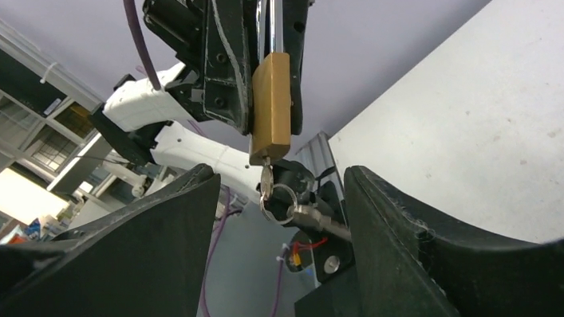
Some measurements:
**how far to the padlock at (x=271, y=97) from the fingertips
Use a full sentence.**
The Euclidean distance from the gripper fingertips to the padlock is 3.4 cm.

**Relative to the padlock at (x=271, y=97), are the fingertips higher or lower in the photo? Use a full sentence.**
In the photo, the fingertips appear lower than the padlock at (x=271, y=97).

